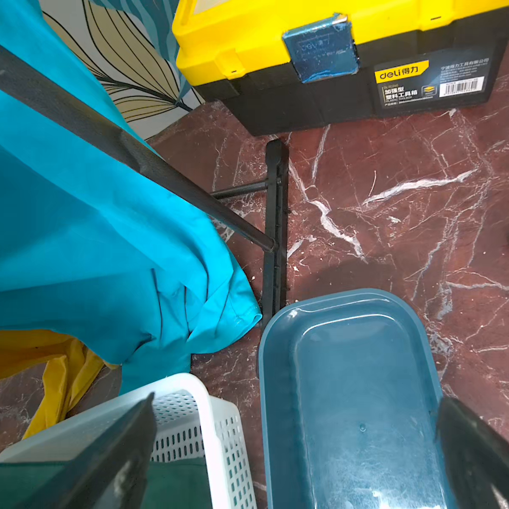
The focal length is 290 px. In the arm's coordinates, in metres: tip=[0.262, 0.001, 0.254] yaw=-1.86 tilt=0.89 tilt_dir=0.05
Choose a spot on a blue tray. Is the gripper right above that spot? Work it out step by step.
Blue tray: at (358, 374)
Going straight down, the gripper lands at: (382, 380)
Offset right in the picture ≈ -0.025 m
Offset up in the picture ≈ 0.005 m
Picture right, in the arm's axes = (cos(yaw), sin(yaw)) = (cos(-1.86), sin(-1.86)) = (-0.285, -0.958)
Picture up, in the arm's axes = (-sin(yaw), cos(yaw)) = (0.958, -0.285)
Move = offset right × picture right + offset up × picture up = -0.025 × (-0.285, -0.958) + 0.005 × (0.958, -0.285) = (0.012, 0.023) m
Target = tip + move = (0.262, 0.001) + (0.012, 0.023) = (0.274, 0.024) m
Length of the move = √(0.012² + 0.023²) = 0.026 m
Lined up (within 0.02 m)? 0.026 ≥ 0.02, so no
